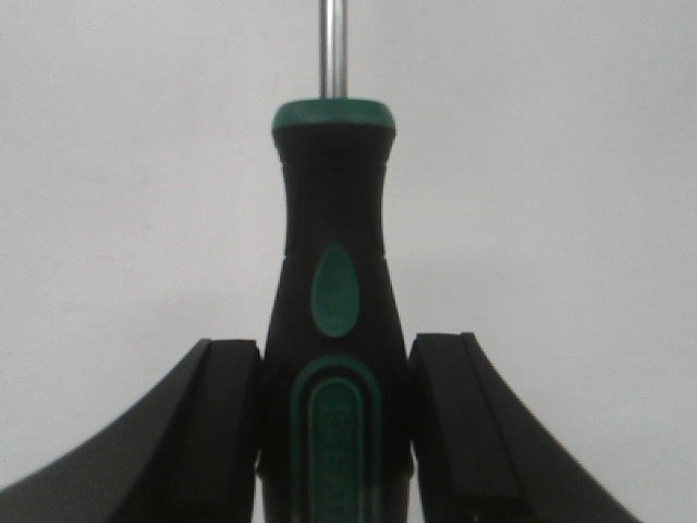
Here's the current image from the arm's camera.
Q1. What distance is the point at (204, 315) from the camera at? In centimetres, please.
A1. 21.1 centimetres

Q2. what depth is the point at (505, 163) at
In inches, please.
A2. 8.2 inches

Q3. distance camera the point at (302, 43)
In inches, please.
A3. 7.9 inches

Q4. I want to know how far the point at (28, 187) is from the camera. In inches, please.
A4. 8.0 inches

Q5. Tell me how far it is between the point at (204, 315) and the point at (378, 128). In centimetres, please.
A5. 13.5 centimetres

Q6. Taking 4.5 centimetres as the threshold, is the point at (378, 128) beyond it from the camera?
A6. yes

